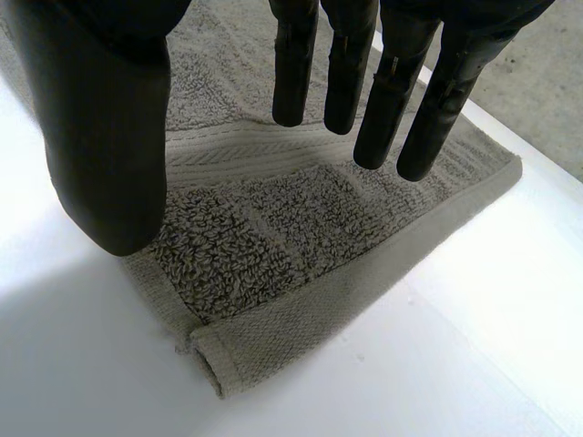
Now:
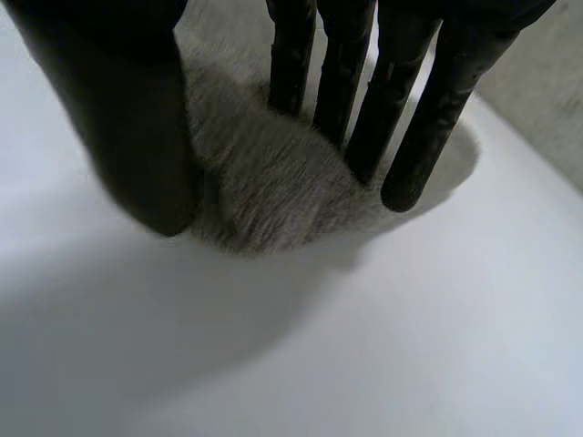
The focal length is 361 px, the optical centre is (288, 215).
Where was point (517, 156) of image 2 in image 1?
[467, 114]
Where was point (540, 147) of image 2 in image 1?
[487, 105]
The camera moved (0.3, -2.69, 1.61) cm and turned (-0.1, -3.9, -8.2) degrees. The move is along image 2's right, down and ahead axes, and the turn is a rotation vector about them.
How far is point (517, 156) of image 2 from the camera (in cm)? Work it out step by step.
Same point in image 1: (467, 114)
Lens distortion: small
Corrected for the turn = (467, 114) rotated by (0.1, 3.9, 8.2) degrees = (512, 139)
Shift in y = 139 - 156 = -17 px
Pixels from centre = 139 - 215 = -76 px
Depth = (focal length * move down - pixels from centre * move ahead) / shift = (361 * (-2.69) - (-76) * 1.61) / (-17) = (-971.09 - (-122.36)) / (-17) = -848.73 / (-17) = 49.9 cm
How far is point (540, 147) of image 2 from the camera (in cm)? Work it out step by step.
Same point in image 1: (487, 105)
Lens distortion: small
Corrected for the turn = (487, 105) rotated by (0.1, 3.9, 8.2) degrees = (535, 132)
Shift in y = 132 - 147 = -15 px
Pixels from centre = 132 - 215 = -83 px
Depth = (focal length * move down - pixels from centre * move ahead) / shift = (361 * (-2.69) - (-83) * 1.61) / (-15) = (-971.09 - (-133.63)) / (-15) = -837.46 / (-15) = 55.8 cm
